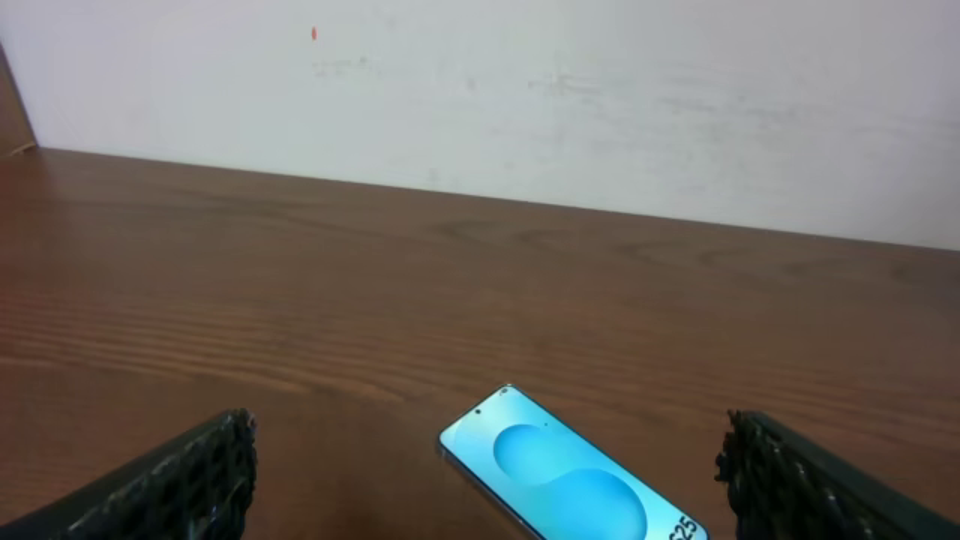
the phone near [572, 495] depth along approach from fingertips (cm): 11.2
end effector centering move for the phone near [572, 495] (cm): 4.8 right; 15.3 down
